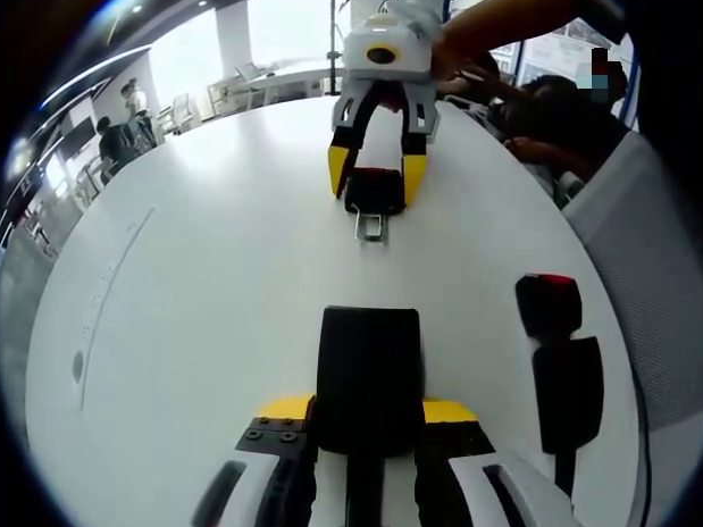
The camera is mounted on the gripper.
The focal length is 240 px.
- i need the depth for the spot at pixel [366, 285]
- 163 millimetres
- What depth does the camera see the spot at pixel [501, 416] at?
- 101 millimetres
- Is the spot at pixel [249, 222] farther from the camera than the spot at pixel [373, 309], or is it the other way around?
- the spot at pixel [249, 222]
